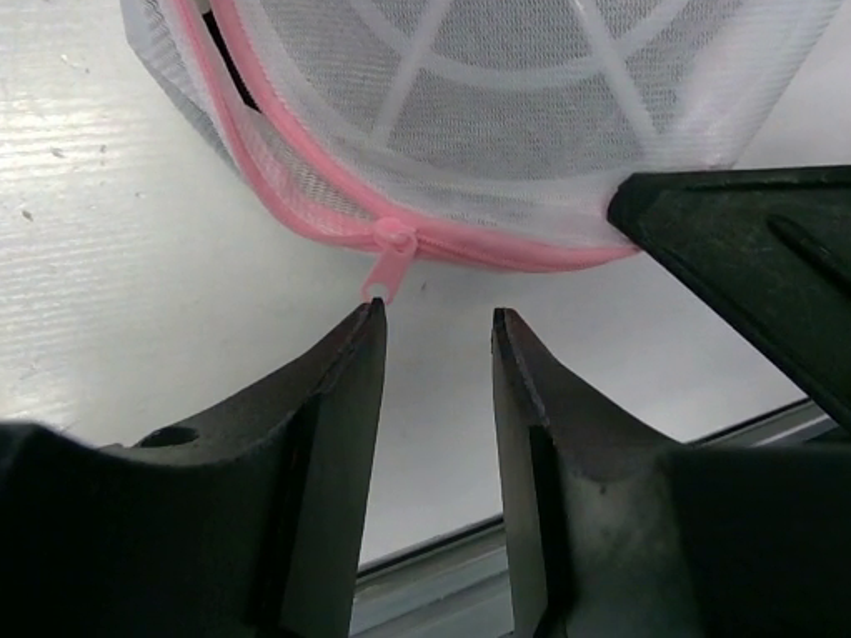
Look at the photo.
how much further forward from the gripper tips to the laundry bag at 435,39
Approximately 1.8 inches
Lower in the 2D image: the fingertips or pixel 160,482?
Pixel 160,482
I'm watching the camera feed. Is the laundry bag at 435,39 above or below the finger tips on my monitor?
Above
